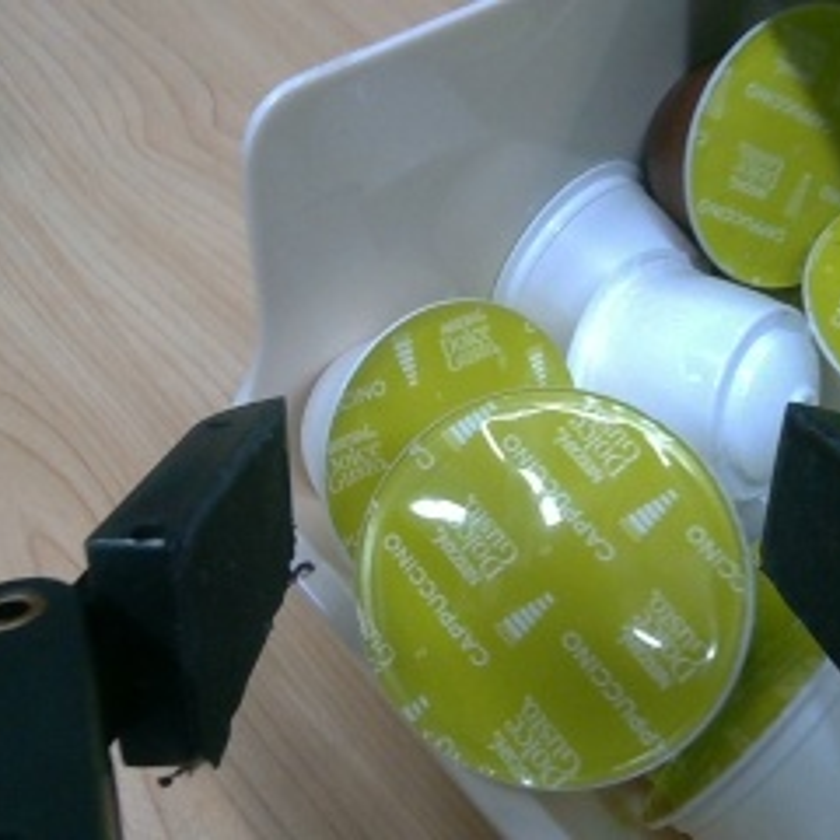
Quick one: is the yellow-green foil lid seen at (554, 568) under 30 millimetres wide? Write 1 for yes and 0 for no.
0
